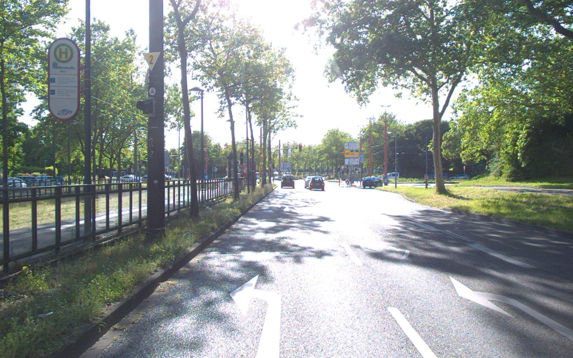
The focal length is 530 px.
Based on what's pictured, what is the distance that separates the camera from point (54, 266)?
7.24m

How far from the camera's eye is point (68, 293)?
223 inches

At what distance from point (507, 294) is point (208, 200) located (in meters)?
16.3

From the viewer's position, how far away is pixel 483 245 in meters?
12.2

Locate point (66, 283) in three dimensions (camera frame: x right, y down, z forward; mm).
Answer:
(-2585, 1171, 6341)

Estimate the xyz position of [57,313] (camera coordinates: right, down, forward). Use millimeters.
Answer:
(-2182, 1221, 5129)

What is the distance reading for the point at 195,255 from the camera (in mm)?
9756

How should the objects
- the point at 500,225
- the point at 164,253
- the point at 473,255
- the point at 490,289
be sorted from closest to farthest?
the point at 490,289 < the point at 164,253 < the point at 473,255 < the point at 500,225

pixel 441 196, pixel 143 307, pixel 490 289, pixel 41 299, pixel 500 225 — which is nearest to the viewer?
pixel 41 299

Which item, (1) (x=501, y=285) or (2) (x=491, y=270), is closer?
(1) (x=501, y=285)

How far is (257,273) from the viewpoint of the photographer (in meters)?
8.52

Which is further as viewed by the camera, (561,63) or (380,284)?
(561,63)

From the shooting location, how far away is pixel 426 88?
40.8 metres

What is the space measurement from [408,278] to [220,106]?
99.0 feet

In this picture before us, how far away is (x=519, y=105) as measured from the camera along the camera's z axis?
117 feet

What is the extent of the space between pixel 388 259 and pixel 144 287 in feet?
16.2

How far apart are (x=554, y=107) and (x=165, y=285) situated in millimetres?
37605

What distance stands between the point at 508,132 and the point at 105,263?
40.8 metres

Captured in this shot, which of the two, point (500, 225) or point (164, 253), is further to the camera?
point (500, 225)

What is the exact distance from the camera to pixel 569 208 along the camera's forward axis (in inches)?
727

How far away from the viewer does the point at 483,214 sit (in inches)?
791

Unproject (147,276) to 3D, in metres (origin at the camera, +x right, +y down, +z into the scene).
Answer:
(-1.86, 1.24, 7.18)

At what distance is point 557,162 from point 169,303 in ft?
131
